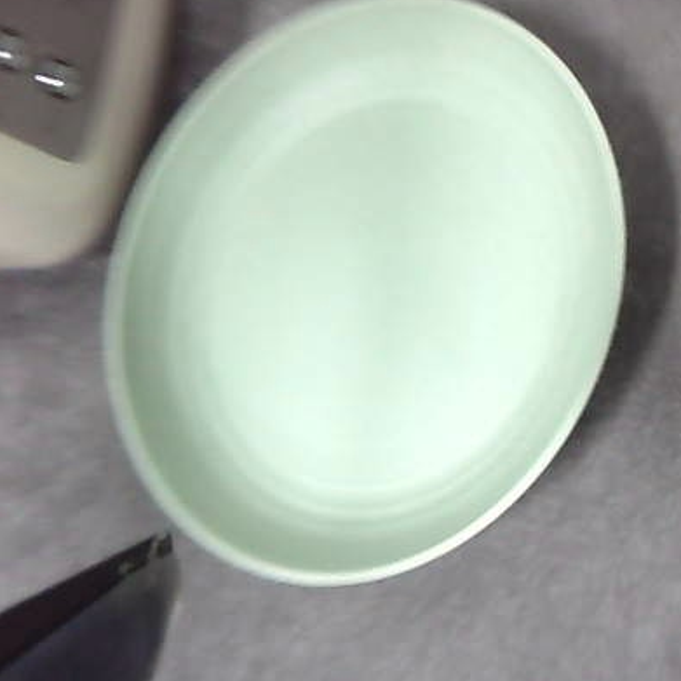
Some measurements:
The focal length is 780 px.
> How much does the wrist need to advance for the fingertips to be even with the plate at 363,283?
Approximately 0.151 meters.
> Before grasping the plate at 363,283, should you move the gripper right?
No.
